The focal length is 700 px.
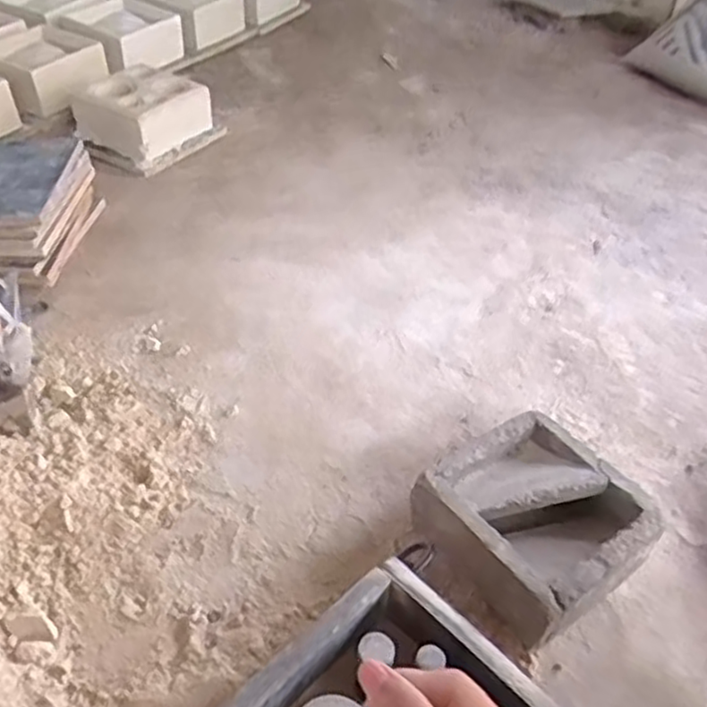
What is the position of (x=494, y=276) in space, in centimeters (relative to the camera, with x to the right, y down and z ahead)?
(23.5, -12.9, 116.2)

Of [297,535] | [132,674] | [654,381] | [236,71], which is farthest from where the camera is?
[236,71]

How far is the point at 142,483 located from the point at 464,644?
1.423ft

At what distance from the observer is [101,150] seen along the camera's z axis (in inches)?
52.79

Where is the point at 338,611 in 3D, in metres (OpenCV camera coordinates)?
(-0.013, 0.231, 0.625)

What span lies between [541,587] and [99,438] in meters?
0.554

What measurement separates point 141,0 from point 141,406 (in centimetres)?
116.4

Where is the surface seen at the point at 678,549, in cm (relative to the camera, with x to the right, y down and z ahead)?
(39.0, 23.6, 83.7)

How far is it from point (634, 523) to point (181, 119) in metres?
1.085

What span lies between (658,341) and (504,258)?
0.924 ft

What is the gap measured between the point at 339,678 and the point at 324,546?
186 mm

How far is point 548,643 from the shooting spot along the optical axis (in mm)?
736

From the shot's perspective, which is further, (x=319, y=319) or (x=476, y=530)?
(x=319, y=319)

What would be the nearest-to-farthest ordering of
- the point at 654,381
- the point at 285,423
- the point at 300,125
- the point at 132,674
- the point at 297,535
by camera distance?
the point at 132,674, the point at 297,535, the point at 285,423, the point at 654,381, the point at 300,125

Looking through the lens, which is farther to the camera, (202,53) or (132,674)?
(202,53)

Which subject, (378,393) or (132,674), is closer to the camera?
(132,674)

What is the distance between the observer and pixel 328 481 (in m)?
0.866

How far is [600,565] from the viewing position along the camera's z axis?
706mm

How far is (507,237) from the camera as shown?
1235 mm

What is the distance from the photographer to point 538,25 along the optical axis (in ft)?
6.688

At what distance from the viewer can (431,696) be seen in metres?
0.338

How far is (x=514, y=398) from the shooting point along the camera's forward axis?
3.252 feet

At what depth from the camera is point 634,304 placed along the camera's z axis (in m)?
1.147
